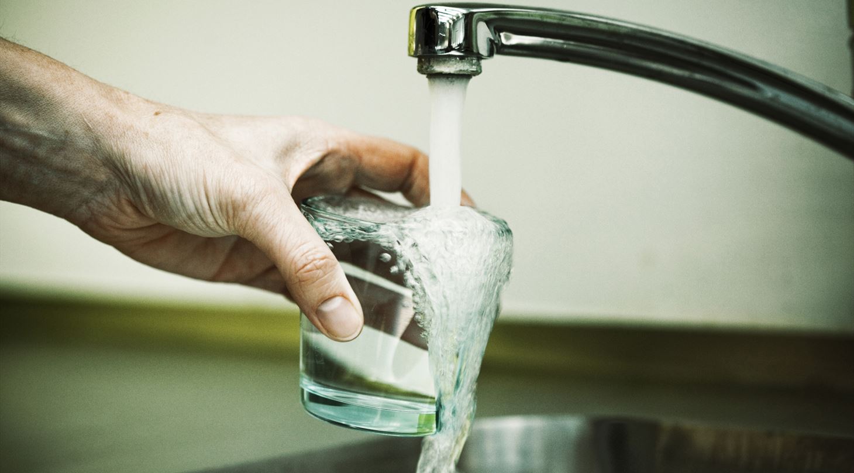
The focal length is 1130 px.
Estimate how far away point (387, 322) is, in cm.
40.9
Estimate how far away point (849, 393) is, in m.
0.592
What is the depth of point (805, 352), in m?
0.603
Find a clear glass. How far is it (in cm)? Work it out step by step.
Pixel: (382, 346)
Opposite edges: (341, 198), (382, 433)
Span in pixels = √((382 - 341)² + (433 - 198)²) = 239 px
True span ≈ 8.6 cm
Depth = focal length · true span / span in pixels = 1130 · 8.6 / 239 = 40.7 cm
